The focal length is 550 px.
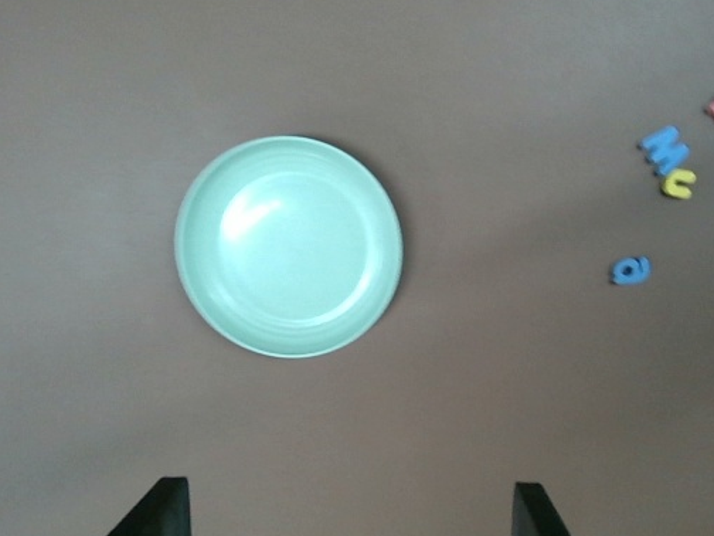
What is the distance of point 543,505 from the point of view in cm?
12.9

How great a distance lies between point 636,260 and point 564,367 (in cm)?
12.5

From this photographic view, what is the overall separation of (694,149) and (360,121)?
30.9cm

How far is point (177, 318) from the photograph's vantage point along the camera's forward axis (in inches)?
21.15

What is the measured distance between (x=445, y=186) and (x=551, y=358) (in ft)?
0.658

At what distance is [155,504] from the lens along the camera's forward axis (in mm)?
132

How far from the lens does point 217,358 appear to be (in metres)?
0.543

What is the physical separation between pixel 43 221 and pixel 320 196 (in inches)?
10.19

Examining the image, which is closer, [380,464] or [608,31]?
[608,31]

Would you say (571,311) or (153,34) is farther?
(571,311)

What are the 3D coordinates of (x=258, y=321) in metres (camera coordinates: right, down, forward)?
(-0.093, 0.051, 0.526)

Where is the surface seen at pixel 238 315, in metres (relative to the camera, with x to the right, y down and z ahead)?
(-0.111, 0.045, 0.523)

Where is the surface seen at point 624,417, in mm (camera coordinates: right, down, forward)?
(276, 154, 543)

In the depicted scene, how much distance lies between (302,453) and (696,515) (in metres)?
0.435

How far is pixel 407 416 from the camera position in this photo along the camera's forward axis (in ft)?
1.798

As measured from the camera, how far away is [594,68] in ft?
1.592

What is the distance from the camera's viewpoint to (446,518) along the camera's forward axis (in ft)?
1.866

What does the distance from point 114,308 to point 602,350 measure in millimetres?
480

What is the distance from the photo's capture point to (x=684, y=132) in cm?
49.2

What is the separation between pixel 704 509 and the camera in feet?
1.839

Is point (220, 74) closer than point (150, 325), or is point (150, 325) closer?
point (220, 74)
